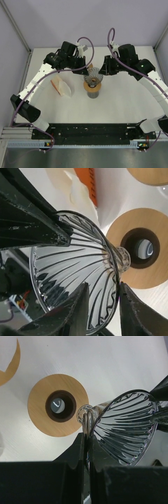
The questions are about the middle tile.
**Give me the side offset to the cone at pixel column 73, row 268, measured from the fingertips.
1. right by 3.5 centimetres
2. left by 3.5 centimetres**
2

**Tell me the along-axis distance from the gripper's tips to the cone at pixel column 73, row 268.
1. 3.7 centimetres
2. 5.4 centimetres**
2

